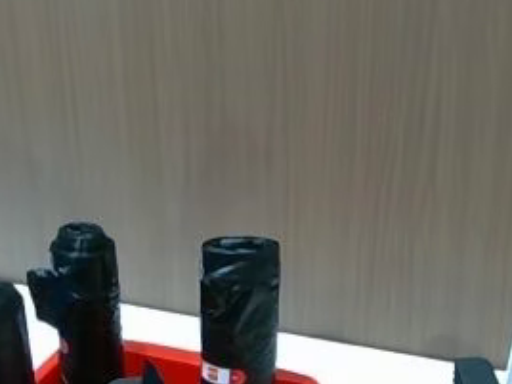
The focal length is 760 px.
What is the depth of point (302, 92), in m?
0.591
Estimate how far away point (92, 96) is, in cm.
64.9
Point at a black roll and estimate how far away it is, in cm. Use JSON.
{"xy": [237, 264], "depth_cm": 42.1}
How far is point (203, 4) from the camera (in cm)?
59.3
